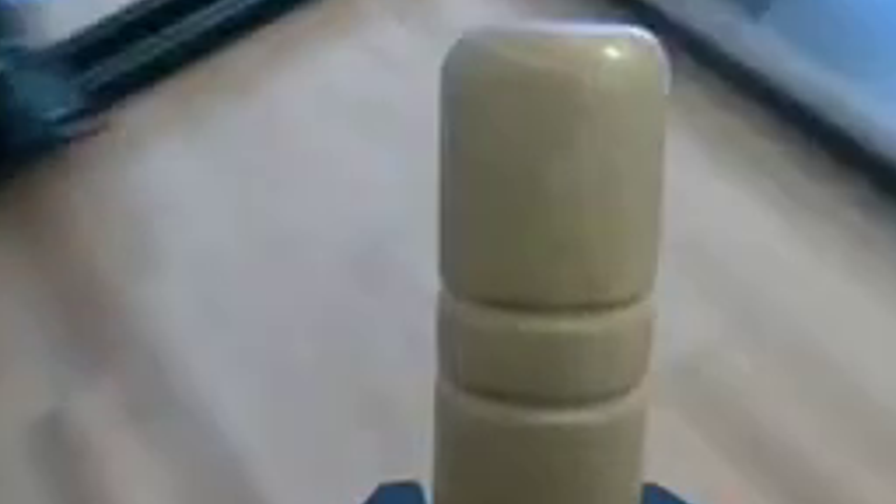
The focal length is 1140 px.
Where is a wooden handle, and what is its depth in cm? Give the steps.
Position in the image: (551, 194)
Edge pixels: (434, 492), (637, 496)
Apparent size = √((637 - 434)² + (496 - 492)²) = 203 px
Physical size ≈ 1.6 cm
Distance from the camera = focal length × physical size / apparent size = 1140 × 1.6 / 203 = 9.0 cm
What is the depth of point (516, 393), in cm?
8.6
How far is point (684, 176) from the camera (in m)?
0.58
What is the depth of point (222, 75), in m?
0.73
